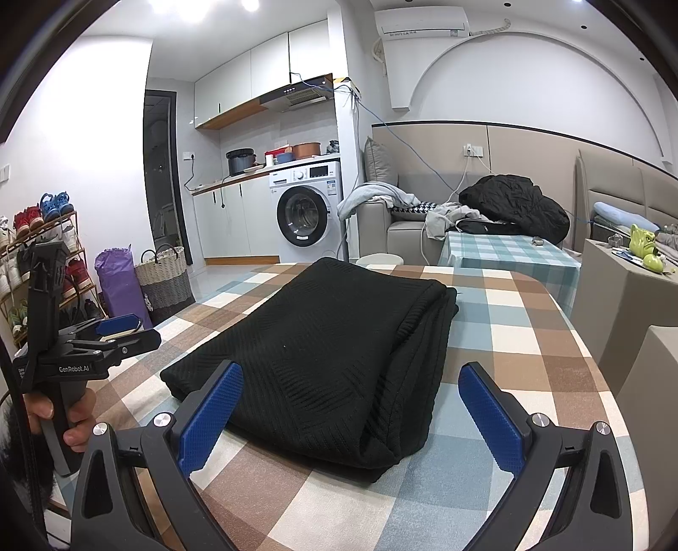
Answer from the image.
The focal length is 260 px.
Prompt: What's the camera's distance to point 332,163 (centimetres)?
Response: Roughly 187.9 centimetres.

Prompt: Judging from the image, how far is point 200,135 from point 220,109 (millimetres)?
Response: Around 474 millimetres.

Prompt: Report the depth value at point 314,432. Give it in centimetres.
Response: About 16.8 centimetres from the camera.

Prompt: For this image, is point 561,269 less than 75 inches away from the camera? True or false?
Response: True.

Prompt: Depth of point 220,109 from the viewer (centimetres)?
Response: Roughly 214.0 centimetres from the viewpoint.

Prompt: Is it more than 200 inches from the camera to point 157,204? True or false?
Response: False.

